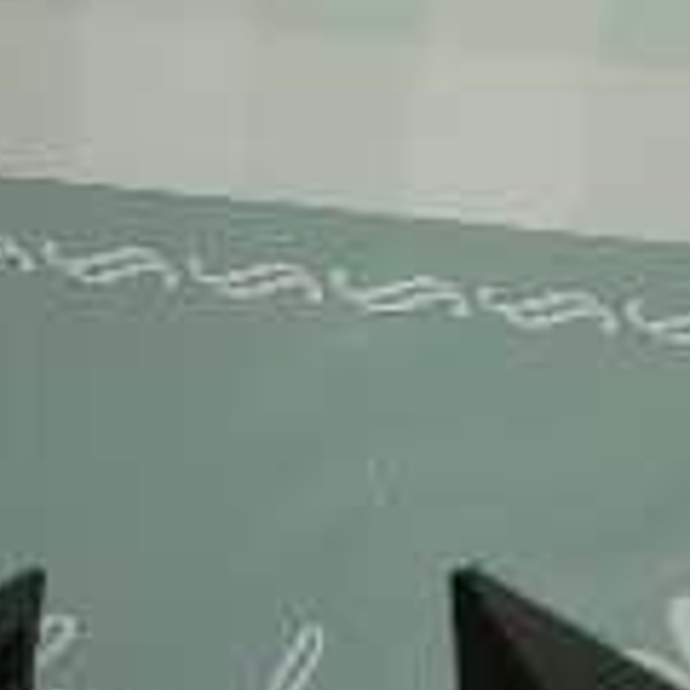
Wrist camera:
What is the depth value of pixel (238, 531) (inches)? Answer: 12.9 in
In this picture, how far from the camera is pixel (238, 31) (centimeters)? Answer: 31.0 cm
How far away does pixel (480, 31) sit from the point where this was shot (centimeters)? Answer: 31.2 cm
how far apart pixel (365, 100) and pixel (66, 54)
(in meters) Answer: 0.072 m
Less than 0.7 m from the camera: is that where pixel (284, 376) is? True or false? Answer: true
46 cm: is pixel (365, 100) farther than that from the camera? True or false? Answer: false
